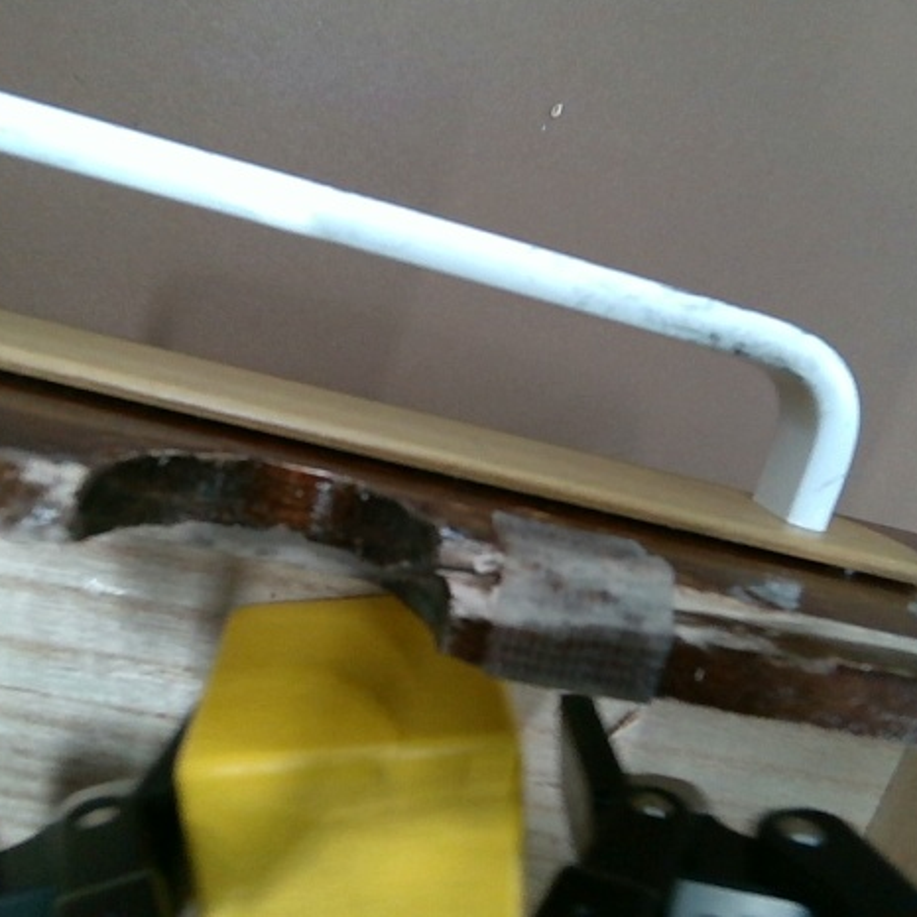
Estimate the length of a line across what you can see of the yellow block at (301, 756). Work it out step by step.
Actual size ≈ 4.7 cm
Endpoints: (182, 756), (516, 756)
Size in the image = 516 - 182 = 334 px
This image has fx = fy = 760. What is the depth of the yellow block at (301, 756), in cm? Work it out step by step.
Distance = focal length * actual size / size in the image = 760 * 4.7 / 334 = 10.7 cm
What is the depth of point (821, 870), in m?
0.095
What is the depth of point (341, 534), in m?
0.093
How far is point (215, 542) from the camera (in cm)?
9.2
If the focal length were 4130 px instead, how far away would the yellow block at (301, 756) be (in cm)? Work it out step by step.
Distance = focal length * actual size / size in the image = 4130 * 4.7 / 334 = 58.1 cm
